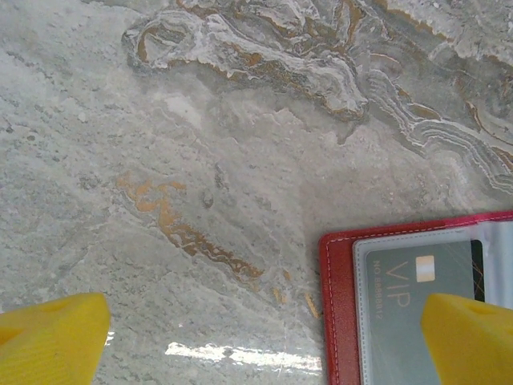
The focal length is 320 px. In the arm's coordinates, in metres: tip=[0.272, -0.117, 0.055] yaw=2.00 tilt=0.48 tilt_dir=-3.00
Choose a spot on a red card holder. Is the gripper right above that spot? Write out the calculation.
Red card holder: at (335, 245)
Going straight down, the gripper lands at: (250, 276)
Error right in the picture ~ 0.036 m
Error up in the picture ~ 0.013 m
Picture right, in the arm's axes = (cos(yaw), sin(yaw)) = (cos(2.00), sin(2.00)) = (-0.416, 0.909)
Picture up, in the arm's axes = (-sin(yaw), cos(yaw)) = (-0.909, -0.416)
Move = error right * picture right + error up * picture up = 0.036 * (-0.416, 0.909) + 0.013 * (-0.909, -0.416) = (-0.027, 0.027) m
New position = tip + move = (0.272, -0.117) + (-0.027, 0.027) = (0.245, -0.090) m
Distance to move = sqrt((-0.027)**2 + 0.027**2) = 0.038 m
Lined up (within 0.02 m)? 0.038 >= 0.02, so no
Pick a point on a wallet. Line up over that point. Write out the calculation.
Wallet: at (380, 272)
Going straight down, the gripper lands at: (250, 276)
Error right in the picture ~ 0.054 m
Error up in the picture ~ 0.002 m
Picture right, in the arm's axes = (cos(yaw), sin(yaw)) = (cos(2.00), sin(2.00)) = (-0.416, 0.909)
Picture up, in the arm's axes = (-sin(yaw), cos(yaw)) = (-0.909, -0.416)
Move = error right * picture right + error up * picture up = 0.054 * (-0.416, 0.909) + 0.002 * (-0.909, -0.416) = (-0.024, 0.048) m
New position = tip + move = (0.272, -0.117) + (-0.024, 0.048) = (0.248, -0.069) m
Distance to move = sqrt((-0.024)**2 + 0.048**2) = 0.054 m
Lined up to begin with (within 0.02 m)? 0.054 >= 0.02, so no
